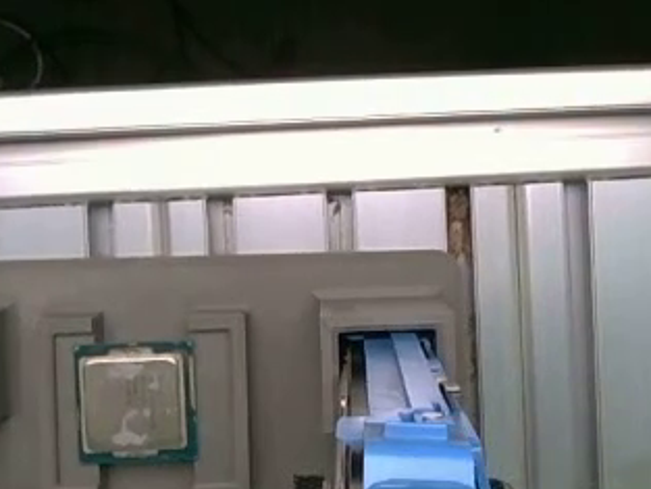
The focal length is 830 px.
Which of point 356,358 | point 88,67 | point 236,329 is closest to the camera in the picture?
point 356,358

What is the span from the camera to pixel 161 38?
1.087 m

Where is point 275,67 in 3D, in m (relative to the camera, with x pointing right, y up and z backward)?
(-0.066, 0.235, -1.084)

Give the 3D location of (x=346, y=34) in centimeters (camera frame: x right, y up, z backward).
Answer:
(2.8, 28.0, -107.9)

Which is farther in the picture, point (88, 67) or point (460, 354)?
point (88, 67)

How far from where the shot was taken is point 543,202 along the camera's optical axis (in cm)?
27.6

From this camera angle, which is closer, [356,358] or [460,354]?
[356,358]

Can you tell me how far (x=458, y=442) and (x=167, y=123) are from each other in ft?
0.558

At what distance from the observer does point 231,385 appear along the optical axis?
26.4 cm

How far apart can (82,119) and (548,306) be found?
0.169 metres

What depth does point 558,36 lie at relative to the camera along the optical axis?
1.076 metres

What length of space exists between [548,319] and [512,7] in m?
0.884

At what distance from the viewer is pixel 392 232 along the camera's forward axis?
0.909ft

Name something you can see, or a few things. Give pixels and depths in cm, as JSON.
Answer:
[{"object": "processor chip", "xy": [134, 402], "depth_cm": 26.1}, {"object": "disk", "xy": [408, 465], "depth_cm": 13.2}, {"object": "grey holder block", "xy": [261, 288], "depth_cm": 27.0}]

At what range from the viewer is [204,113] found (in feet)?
0.900

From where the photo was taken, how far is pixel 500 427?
0.281m

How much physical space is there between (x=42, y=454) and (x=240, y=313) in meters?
0.076

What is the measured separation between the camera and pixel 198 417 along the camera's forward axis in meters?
0.264
